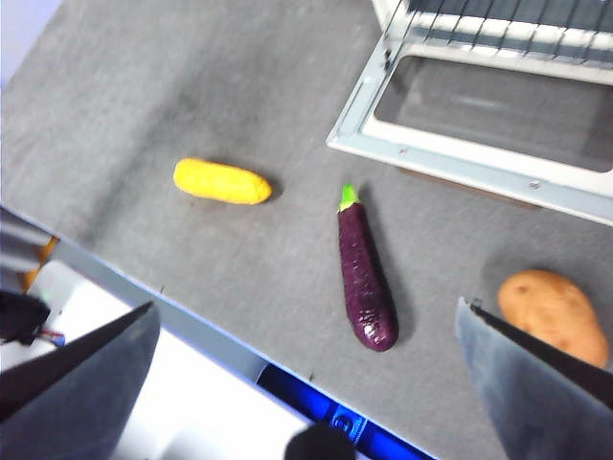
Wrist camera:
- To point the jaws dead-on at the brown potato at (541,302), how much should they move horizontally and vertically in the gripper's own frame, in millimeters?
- 173 millimeters to the right, 99 millimeters down.
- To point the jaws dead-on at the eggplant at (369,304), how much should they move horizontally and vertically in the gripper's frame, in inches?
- 2 inches to the right, 5 inches down.
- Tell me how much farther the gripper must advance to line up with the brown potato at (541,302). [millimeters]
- 171 millimeters.
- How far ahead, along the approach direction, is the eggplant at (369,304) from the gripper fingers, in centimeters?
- 22 centimeters.
